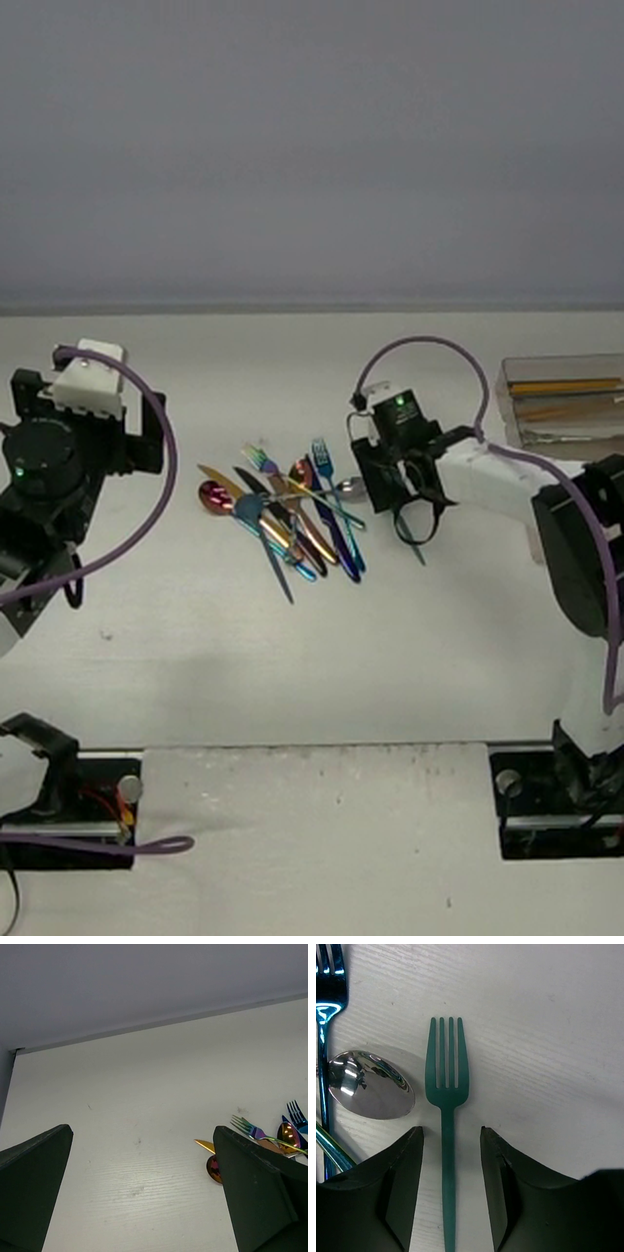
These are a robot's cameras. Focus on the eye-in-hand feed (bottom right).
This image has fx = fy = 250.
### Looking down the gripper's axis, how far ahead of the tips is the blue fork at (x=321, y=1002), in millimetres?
approx. 36 millimetres

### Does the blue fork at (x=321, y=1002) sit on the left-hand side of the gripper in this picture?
yep

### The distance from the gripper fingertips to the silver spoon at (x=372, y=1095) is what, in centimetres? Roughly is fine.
approx. 5 centimetres

